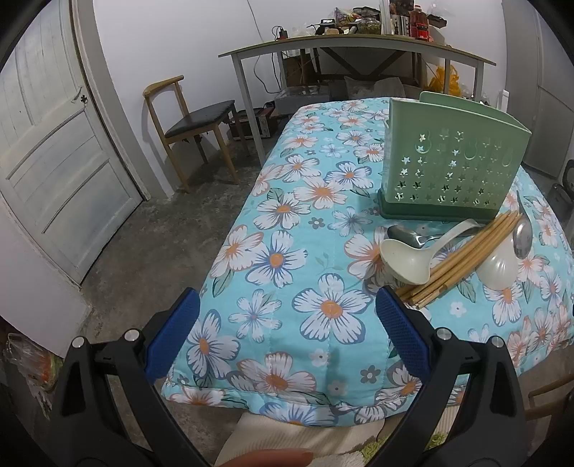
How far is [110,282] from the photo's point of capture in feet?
2.91

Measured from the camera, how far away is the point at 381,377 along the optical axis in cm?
14.3

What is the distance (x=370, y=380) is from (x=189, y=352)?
17.6 cm

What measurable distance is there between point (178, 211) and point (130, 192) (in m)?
0.48

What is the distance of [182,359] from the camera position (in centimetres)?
18.3

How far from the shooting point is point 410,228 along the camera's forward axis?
230mm

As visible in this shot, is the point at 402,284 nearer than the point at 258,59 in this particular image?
Yes

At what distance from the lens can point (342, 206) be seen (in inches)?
10.76

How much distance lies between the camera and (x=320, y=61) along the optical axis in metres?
1.59

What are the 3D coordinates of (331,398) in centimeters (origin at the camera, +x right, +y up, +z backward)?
(3.8, -15.1, -15.0)

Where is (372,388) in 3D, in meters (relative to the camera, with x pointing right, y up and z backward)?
(0.072, -0.138, -0.142)

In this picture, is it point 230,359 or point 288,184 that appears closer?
point 230,359

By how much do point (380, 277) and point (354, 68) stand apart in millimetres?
1892

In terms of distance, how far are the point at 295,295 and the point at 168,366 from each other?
146mm

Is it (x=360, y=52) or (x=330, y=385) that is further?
(x=360, y=52)

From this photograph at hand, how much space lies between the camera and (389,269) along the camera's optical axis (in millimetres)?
169

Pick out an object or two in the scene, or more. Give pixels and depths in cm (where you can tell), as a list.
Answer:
- quilted floral cover [287,258]: 23.2 cm
- cream rice paddle [500,263]
- green plastic utensil holder [451,172]: 18.7 cm
- cream plastic ladle [405,258]: 19.3 cm

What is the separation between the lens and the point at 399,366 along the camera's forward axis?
0.14 meters
